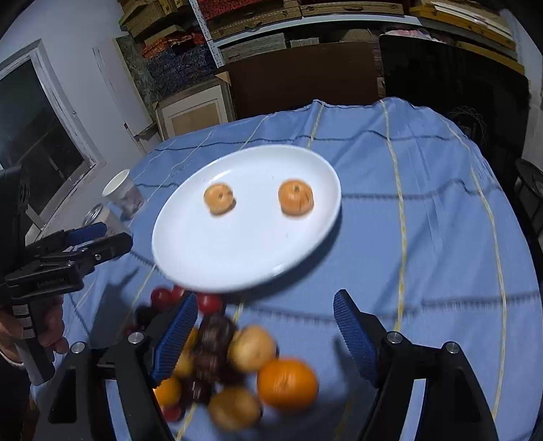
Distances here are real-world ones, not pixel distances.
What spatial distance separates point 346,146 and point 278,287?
0.888 feet

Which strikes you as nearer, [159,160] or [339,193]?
[339,193]

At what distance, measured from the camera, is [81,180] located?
0.99 metres

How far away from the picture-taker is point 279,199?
0.892ft

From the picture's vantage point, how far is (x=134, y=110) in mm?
1223

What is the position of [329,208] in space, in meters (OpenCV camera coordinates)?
(0.064, -0.014, 0.240)

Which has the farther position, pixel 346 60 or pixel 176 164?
pixel 346 60

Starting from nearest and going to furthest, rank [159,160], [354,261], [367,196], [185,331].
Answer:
[185,331] → [354,261] → [367,196] → [159,160]

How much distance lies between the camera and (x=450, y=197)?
20.4 cm

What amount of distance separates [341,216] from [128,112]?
5.300ft

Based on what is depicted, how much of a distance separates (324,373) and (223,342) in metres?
0.09

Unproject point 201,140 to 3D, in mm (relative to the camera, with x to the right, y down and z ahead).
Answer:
(-192, -228, 568)

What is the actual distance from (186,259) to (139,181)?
1.246 feet

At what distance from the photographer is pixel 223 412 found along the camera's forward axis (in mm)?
116

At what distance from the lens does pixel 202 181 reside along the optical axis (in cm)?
36.0

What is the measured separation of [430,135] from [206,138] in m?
0.54

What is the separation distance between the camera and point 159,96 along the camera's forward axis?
1377 mm

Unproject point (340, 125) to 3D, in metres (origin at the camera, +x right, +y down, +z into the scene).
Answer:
(0.142, -0.199, 0.414)

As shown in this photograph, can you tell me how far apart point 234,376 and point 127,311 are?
0.19 metres

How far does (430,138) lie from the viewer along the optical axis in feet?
1.03

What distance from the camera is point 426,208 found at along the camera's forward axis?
0.22 metres

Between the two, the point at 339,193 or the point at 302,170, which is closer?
the point at 339,193

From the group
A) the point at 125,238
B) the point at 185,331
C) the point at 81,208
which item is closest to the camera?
the point at 185,331
